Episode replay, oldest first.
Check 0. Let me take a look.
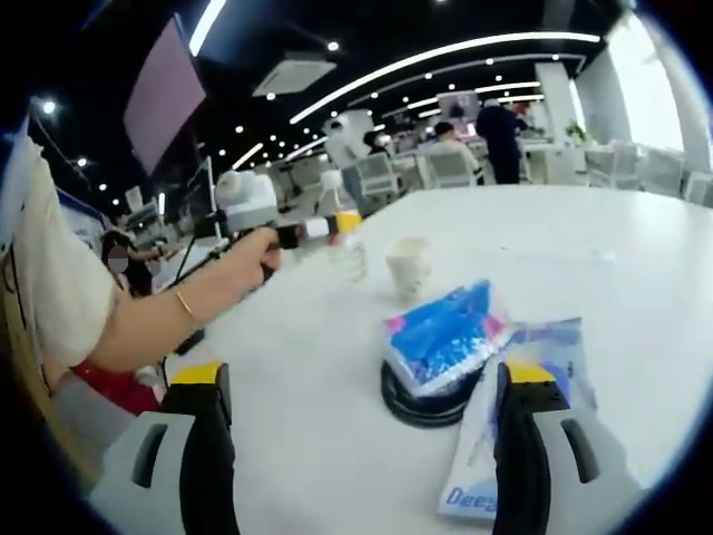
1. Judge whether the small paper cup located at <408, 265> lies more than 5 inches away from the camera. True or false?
True.
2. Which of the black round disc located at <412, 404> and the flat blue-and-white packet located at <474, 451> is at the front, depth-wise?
The flat blue-and-white packet.
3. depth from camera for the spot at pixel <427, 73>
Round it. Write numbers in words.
One hundred forty-three inches.
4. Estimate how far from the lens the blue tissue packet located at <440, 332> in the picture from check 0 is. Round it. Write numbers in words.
Eight inches.
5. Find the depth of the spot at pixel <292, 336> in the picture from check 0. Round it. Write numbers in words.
Fourteen inches.
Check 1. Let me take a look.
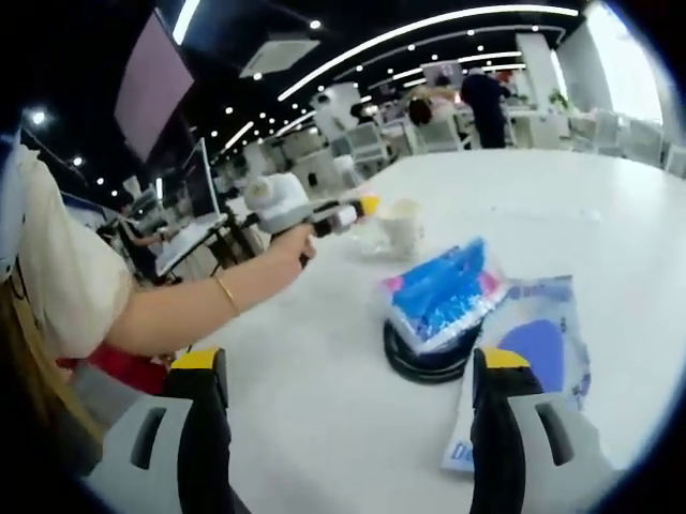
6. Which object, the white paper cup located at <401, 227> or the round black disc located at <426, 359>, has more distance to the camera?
The white paper cup.
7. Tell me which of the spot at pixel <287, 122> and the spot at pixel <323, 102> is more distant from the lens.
The spot at pixel <287, 122>.
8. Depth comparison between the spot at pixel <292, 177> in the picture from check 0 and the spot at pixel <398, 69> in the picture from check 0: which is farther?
The spot at pixel <292, 177> in the picture from check 0.
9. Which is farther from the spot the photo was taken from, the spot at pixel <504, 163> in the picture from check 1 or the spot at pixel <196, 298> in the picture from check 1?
The spot at pixel <504, 163> in the picture from check 1.
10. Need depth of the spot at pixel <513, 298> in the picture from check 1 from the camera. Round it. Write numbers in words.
Eight inches.
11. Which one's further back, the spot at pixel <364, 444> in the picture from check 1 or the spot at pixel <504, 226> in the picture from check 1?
The spot at pixel <504, 226> in the picture from check 1.
